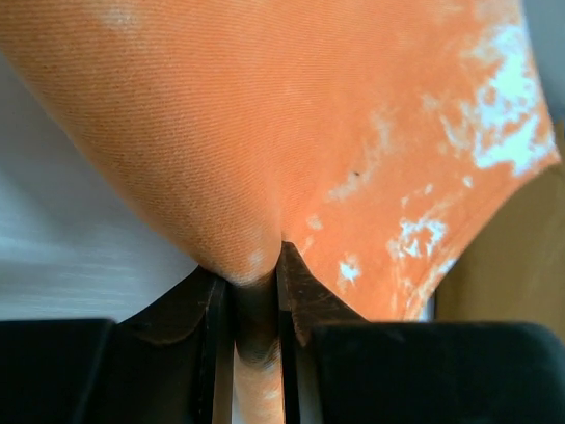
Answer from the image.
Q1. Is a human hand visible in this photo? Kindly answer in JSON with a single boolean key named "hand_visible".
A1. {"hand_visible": false}

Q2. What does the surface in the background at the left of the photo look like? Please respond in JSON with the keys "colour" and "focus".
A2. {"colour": "grey", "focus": "blurred"}

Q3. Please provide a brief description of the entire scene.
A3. An orange cloth with irregular white patches is pinched between the two black fingers of a gripper at the bottom of the view. The fabric fans out above the fingers, and some of it hangs below the point where it is held. Behind it are a blurred grey surface and a brownish area at the right.

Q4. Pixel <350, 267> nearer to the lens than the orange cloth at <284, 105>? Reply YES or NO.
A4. NO

